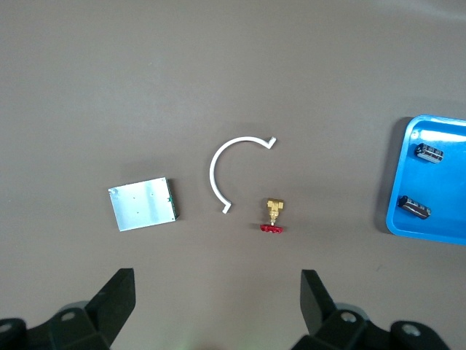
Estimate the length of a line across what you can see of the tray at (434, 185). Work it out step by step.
True size ≈ 26.2 cm
Edges: (424, 238), (442, 117)
Size in pixels = √((442 − 424)² + (238 − 117)²) = 122 px
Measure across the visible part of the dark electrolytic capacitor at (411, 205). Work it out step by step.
True size ≈ 7.0 cm
Edges: (399, 199), (429, 215)
Size in pixels = √((429 − 399)² + (215 − 199)²) = 34 px
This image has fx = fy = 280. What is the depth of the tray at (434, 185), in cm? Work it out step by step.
Distance = focal length × true size ÷ size in pixels = 280 × 26.2 ÷ 122 = 60.1 cm
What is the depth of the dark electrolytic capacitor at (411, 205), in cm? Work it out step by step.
Distance = focal length × true size ÷ size in pixels = 280 × 7.0 ÷ 34 = 57.6 cm
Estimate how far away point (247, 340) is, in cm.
69.1
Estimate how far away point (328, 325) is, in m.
0.101
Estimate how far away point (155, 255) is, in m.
0.666
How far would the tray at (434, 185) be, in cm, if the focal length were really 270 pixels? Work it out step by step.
Distance = focal length × true size ÷ size in pixels = 270 × 26.2 ÷ 122 = 58.0 cm
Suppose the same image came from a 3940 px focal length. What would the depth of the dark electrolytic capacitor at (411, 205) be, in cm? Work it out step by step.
Distance = focal length × true size ÷ size in pixels = 3940 × 7.0 ÷ 34 = 811.2 cm
